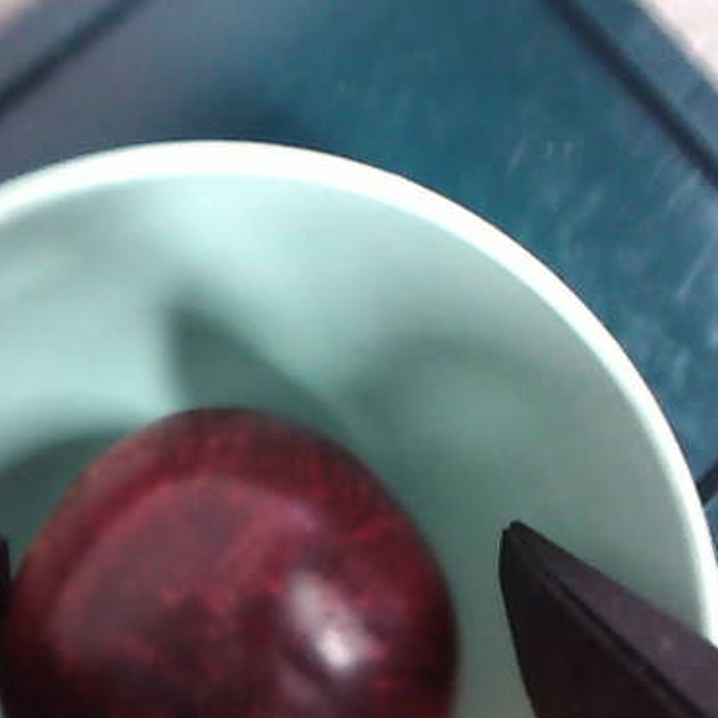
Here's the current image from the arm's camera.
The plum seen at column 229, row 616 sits 1.1 in from the gripper's fingertips.
